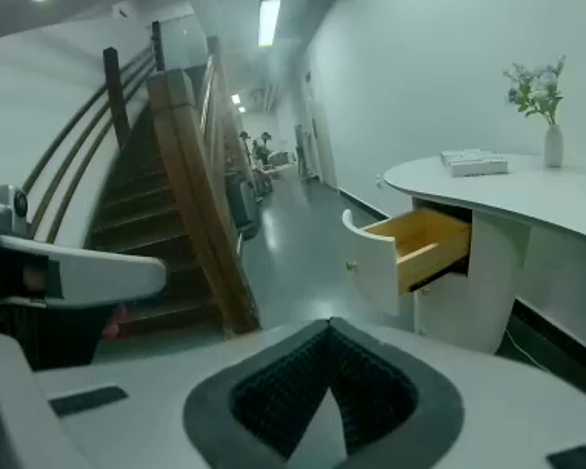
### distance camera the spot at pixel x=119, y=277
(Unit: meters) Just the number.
0.13

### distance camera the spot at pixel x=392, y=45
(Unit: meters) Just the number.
1.11

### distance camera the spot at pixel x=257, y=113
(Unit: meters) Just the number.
3.90

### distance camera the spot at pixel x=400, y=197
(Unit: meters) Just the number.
1.62

